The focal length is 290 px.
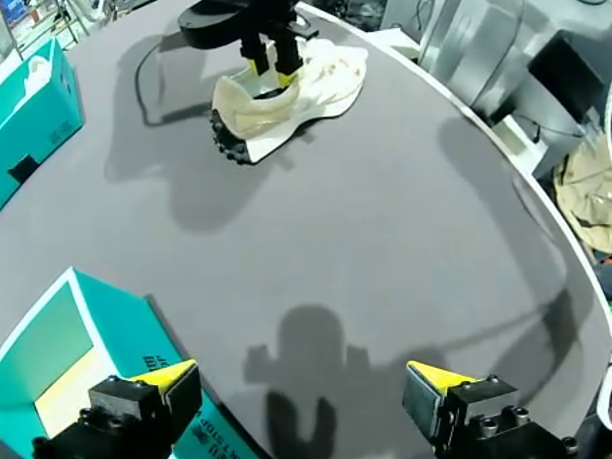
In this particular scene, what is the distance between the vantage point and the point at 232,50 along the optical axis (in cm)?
49.5

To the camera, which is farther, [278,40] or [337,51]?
[337,51]

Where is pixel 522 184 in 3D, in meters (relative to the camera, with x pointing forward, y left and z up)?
(0.410, -0.397, 0.098)

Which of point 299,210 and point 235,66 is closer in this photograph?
point 299,210

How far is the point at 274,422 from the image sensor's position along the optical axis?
253 millimetres

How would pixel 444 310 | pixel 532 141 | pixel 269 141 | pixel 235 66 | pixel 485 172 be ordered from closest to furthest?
pixel 444 310
pixel 269 141
pixel 485 172
pixel 235 66
pixel 532 141

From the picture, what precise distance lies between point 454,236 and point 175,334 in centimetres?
37.6

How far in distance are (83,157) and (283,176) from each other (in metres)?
0.366

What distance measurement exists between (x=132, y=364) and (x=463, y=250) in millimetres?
399

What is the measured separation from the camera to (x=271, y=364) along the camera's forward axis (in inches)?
10.96

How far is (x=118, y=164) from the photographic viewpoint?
14.56 inches

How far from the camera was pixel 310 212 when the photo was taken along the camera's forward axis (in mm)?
352

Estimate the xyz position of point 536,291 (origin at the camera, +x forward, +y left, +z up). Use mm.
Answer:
(329, -360, -85)

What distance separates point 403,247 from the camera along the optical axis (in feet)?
1.119

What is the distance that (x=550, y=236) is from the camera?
14.66 inches

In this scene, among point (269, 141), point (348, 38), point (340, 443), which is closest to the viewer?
point (340, 443)

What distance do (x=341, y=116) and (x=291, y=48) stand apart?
0.168 meters

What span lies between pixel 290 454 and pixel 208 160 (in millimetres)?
386

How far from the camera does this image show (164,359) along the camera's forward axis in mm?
230

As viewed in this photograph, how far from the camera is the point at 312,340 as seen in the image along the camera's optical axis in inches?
11.48

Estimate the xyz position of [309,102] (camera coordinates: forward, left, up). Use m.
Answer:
(0.358, -0.003, 0.172)

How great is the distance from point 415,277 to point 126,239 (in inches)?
14.76
